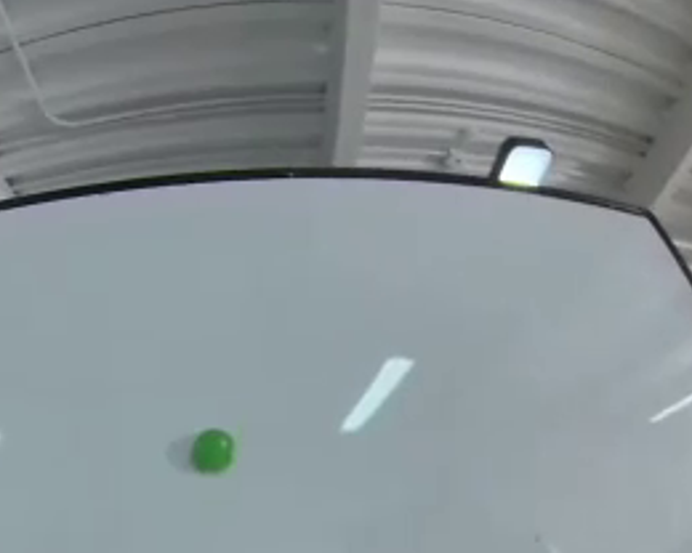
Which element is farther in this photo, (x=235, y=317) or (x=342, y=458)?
(x=235, y=317)

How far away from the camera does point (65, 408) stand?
0.248 meters

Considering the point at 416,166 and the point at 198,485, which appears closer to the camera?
the point at 198,485

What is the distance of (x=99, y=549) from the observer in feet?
0.614

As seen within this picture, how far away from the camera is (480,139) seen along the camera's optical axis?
1.995 meters

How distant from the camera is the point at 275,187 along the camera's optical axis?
47.3cm

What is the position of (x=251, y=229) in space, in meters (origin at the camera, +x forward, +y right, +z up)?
(0.418, -0.093, 0.050)

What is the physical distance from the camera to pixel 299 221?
43.9 cm

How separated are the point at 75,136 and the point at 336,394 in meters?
1.774

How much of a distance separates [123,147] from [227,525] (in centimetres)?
179.3

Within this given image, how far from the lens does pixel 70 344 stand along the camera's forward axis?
0.287m

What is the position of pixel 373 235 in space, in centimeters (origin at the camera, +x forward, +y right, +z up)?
(44.7, 2.9, 4.2)

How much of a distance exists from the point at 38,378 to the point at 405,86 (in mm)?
1787

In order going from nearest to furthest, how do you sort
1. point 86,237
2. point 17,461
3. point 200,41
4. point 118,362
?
point 17,461, point 118,362, point 86,237, point 200,41

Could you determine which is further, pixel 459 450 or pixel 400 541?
pixel 459 450

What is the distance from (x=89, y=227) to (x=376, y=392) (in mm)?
339

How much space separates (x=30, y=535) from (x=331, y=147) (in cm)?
170.4

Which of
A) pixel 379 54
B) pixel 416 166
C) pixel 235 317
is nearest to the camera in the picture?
pixel 235 317

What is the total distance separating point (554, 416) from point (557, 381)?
0.037 metres

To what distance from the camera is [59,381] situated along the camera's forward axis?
26.2 cm

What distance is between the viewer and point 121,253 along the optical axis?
0.367 m

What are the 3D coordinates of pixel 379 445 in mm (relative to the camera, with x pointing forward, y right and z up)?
(292, 30, -122)

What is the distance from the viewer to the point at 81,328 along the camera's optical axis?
0.985ft
